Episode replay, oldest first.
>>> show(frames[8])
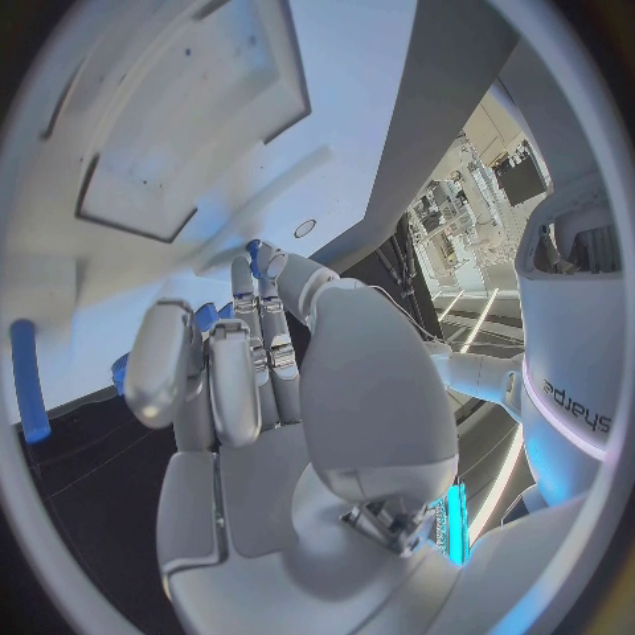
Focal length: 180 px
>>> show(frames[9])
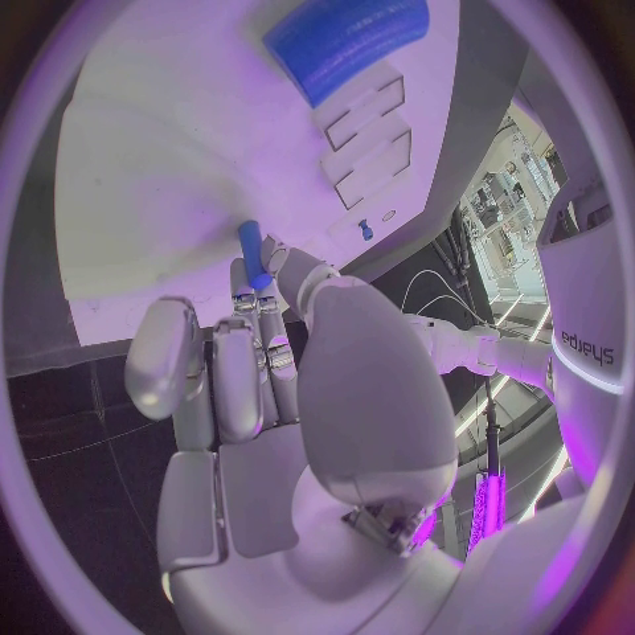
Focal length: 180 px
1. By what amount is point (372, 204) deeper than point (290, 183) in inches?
around 2.5 in
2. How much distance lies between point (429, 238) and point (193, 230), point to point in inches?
around 27.1 in
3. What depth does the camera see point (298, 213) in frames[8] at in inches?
around 5.2 in
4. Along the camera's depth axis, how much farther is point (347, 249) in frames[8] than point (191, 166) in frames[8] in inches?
around 12.6 in
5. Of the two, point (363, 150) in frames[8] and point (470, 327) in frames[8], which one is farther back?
point (470, 327) in frames[8]
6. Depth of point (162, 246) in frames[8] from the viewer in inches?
around 2.8 in
